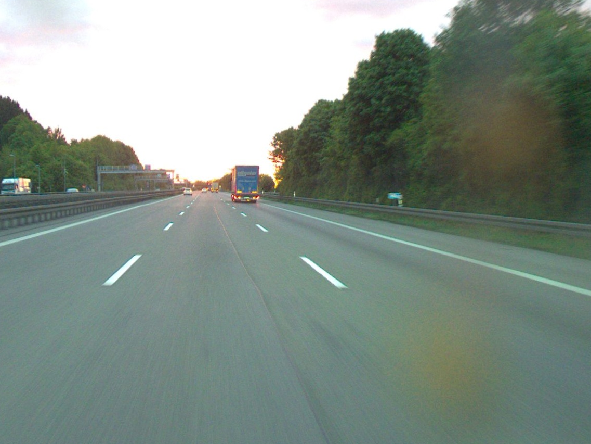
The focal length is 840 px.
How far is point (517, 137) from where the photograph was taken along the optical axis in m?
41.1

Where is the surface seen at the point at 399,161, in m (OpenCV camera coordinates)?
(7.30, -4.11, 59.92)

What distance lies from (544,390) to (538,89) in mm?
27335

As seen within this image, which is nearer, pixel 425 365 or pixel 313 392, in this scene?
pixel 313 392

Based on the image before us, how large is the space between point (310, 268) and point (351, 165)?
63656 mm

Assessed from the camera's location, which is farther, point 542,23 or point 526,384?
point 542,23

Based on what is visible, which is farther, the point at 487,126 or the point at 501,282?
the point at 487,126

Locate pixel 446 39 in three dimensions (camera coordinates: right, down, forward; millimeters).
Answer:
(7778, -9021, 43882)

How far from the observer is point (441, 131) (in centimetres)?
5214

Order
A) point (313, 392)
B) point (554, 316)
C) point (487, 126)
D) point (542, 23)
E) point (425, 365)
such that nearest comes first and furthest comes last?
point (313, 392)
point (425, 365)
point (554, 316)
point (542, 23)
point (487, 126)

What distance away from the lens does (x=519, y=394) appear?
264 inches

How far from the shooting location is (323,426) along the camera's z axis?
566 cm

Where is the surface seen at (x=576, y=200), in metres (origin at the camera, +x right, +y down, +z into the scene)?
(10.15, -0.77, 31.35)

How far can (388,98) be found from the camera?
61.3 m

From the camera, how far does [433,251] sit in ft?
72.7

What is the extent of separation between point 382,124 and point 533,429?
187ft

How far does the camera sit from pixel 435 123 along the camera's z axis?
51.6 metres

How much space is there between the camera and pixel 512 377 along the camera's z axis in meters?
7.41

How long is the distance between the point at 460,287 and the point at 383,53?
167 ft

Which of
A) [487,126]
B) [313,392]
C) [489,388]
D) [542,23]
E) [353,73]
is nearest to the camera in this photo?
[313,392]

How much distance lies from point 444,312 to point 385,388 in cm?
443

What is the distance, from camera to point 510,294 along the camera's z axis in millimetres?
13217

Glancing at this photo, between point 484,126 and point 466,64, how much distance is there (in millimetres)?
3211
